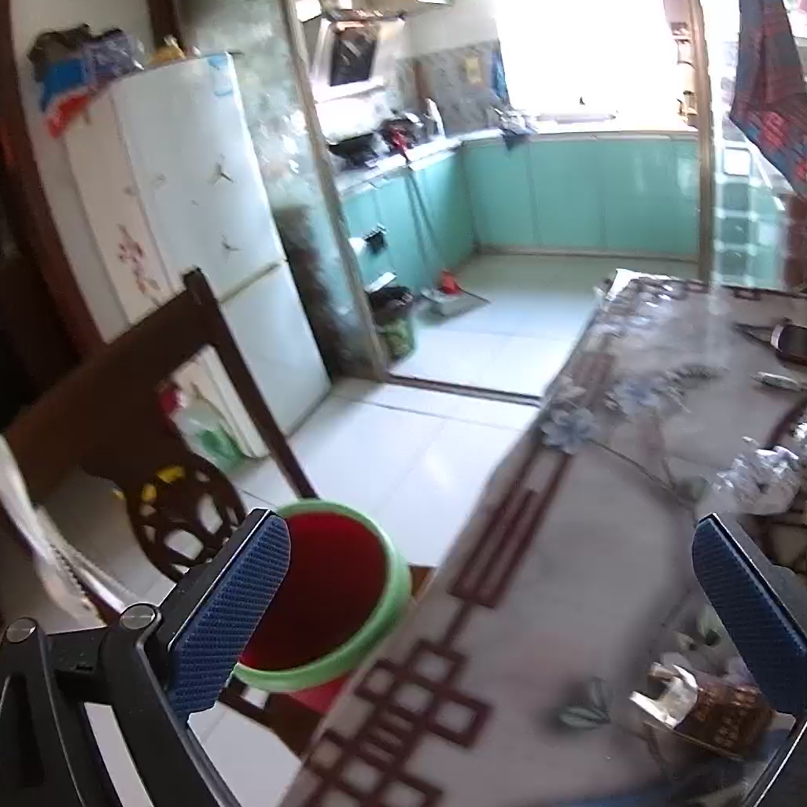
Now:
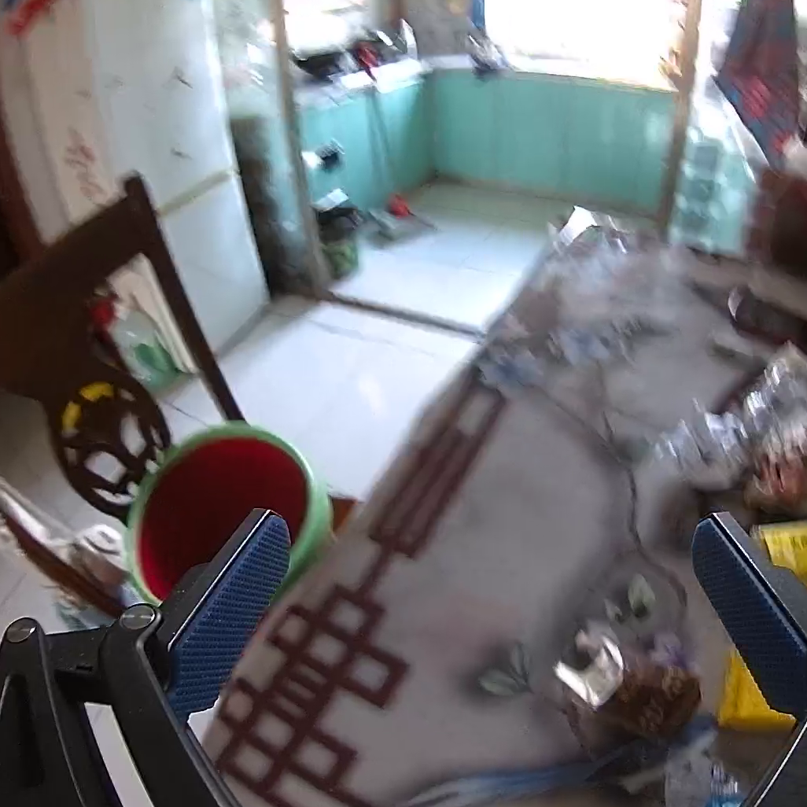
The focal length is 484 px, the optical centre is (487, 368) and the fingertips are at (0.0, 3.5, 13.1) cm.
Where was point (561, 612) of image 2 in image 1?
[636, 647]
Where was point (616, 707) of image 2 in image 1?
[691, 727]
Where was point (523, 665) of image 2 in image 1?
[601, 698]
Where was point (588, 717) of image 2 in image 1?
[666, 741]
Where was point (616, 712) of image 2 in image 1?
[692, 732]
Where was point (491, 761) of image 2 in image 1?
[574, 791]
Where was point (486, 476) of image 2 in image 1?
[556, 528]
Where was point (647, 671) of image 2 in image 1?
[720, 690]
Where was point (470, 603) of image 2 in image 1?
[549, 645]
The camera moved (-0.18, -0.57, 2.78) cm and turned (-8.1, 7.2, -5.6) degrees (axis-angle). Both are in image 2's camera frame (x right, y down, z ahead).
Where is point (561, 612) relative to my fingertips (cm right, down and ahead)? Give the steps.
Match in image 1: (636, 647)
Lens distortion: too large to triangulate
Depth by eye: about 29.4 cm
Right of the camera: about 5.0 cm
Down from the camera: about 16.5 cm
From the fingertips = (right, down, depth) - fingertips = (5.0, 16.5, 29.4) - (0.0, 3.5, 13.1) = (5.0, 13.0, 16.3) cm
Between the fingers? no
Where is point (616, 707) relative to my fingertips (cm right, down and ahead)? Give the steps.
Match in image 1: (691, 727)
Lens distortion: too large to triangulate
Depth by eye: about 22.0 cm
Right of the camera: about 7.4 cm
Down from the camera: about 19.5 cm
From the fingertips = (right, down, depth) - fingertips = (7.4, 19.5, 22.0) - (0.0, 3.5, 13.1) = (7.4, 16.0, 8.9) cm
Between the fingers? no
